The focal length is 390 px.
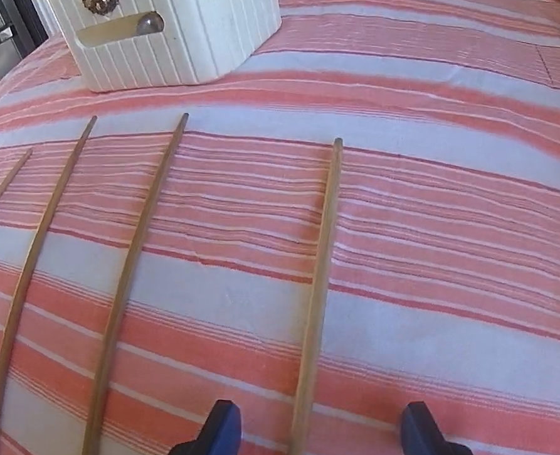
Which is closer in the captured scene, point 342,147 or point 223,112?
point 342,147

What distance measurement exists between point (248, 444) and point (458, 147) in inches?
6.73

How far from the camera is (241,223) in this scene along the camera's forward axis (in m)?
0.176

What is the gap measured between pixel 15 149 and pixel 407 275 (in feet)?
1.132

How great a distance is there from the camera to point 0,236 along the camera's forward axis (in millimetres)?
217

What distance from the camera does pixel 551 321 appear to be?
11.9cm

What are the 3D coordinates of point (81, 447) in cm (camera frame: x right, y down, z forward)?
(-8.3, 8.2, 12.1)

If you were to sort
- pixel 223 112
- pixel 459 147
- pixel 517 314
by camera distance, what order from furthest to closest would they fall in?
pixel 223 112
pixel 459 147
pixel 517 314

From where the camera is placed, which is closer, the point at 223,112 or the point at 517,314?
the point at 517,314

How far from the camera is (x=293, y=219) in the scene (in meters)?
0.172

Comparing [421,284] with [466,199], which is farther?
[466,199]

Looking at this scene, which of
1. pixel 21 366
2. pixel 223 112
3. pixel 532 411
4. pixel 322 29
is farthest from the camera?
pixel 322 29

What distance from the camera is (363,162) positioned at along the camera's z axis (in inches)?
7.39

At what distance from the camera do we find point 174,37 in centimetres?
24.2

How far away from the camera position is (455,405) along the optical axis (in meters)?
0.109

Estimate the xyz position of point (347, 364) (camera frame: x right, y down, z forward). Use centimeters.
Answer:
(2.3, 4.8, 12.6)

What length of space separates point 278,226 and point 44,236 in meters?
0.143

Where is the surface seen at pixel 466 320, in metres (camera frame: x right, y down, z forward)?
(0.069, 0.032, 0.127)

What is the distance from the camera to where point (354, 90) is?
230 millimetres

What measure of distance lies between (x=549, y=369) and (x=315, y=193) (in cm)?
12.6

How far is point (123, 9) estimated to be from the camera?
0.230 m

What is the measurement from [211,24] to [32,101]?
10.02 inches

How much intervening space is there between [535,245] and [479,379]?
6.9 centimetres
